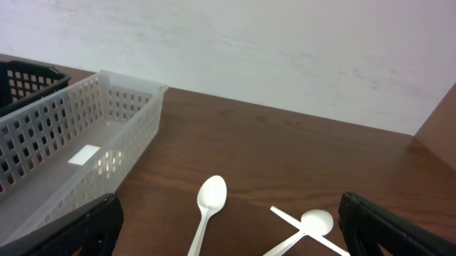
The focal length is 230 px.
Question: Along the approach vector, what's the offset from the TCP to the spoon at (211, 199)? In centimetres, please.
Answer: 17.2 cm

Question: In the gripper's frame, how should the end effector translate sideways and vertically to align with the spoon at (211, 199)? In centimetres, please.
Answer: left: 2.1 cm, then down: 14.8 cm

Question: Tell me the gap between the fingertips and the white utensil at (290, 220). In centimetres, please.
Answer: 25.2 cm

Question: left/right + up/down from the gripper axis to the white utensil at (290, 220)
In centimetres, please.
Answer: right: 8.6 cm, then down: 17.4 cm

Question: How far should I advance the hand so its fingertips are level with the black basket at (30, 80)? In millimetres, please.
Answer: 294 mm

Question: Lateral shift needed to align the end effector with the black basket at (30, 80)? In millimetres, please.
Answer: left: 318 mm

